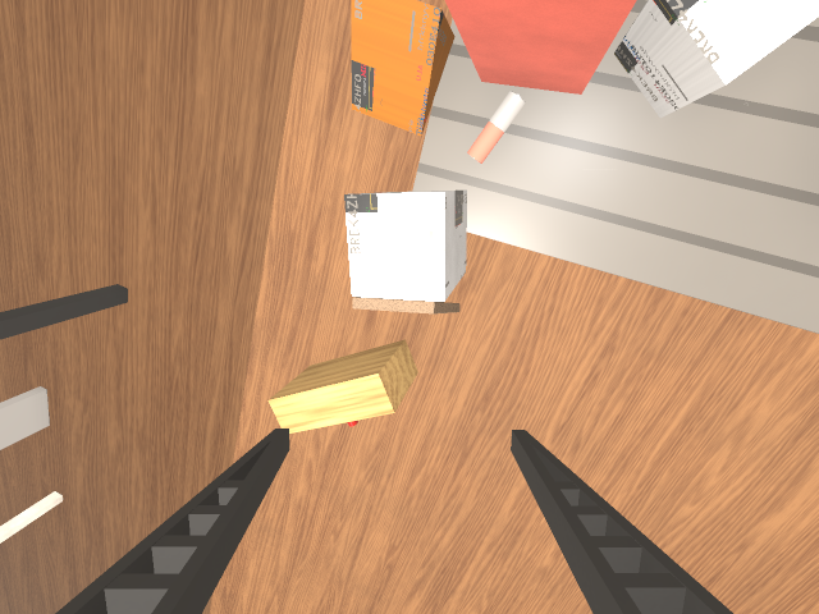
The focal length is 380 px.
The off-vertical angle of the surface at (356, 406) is 90 degrees.
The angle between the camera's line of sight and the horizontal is 66 degrees.
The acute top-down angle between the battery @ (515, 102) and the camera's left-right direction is 55 degrees.
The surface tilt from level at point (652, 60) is 90 degrees.
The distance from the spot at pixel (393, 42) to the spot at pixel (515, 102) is 3.7 in.
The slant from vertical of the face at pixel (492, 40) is 0 degrees.
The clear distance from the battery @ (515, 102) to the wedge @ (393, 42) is 1.6 in.
